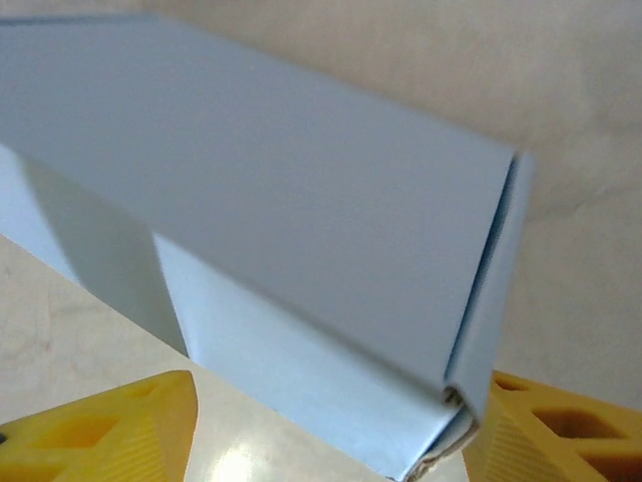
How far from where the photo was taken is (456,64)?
0.191 meters

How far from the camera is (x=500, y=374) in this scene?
0.280 feet

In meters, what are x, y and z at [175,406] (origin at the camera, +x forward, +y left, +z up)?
(0.082, 0.030, -0.034)

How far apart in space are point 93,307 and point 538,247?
0.225 meters

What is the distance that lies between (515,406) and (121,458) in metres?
0.067

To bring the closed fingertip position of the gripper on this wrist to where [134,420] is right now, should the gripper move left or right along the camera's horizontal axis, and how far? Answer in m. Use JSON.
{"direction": "left", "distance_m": 0.033}

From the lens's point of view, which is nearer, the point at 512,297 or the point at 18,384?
the point at 512,297

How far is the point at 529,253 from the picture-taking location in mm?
171

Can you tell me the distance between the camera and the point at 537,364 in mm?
164

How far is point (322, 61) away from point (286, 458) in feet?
0.646

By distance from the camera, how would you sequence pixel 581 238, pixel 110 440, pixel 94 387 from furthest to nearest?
pixel 94 387, pixel 581 238, pixel 110 440

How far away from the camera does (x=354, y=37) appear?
20.5 centimetres

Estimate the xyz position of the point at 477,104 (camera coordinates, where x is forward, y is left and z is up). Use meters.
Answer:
(0.186, -0.077, 0.065)

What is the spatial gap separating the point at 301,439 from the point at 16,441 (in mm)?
138

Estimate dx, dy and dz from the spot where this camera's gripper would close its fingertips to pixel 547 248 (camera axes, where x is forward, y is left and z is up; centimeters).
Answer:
(7.7, -9.8, 3.2)

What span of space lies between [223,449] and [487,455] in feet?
0.485

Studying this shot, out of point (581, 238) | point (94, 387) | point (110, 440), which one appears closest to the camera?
point (110, 440)

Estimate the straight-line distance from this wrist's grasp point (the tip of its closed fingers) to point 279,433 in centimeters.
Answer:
10.6

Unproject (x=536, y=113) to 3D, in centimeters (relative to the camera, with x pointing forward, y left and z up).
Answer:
(17.9, -10.1, 5.9)

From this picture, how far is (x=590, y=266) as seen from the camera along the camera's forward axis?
0.165m

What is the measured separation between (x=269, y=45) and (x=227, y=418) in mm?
195

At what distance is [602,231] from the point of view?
0.166m

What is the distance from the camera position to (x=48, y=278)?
224 mm

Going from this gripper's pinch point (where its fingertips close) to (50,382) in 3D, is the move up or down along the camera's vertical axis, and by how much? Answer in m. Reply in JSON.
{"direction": "down", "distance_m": 0.041}

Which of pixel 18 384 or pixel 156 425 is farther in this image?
pixel 18 384

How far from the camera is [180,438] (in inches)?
3.32

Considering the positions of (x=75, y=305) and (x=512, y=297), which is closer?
(x=512, y=297)
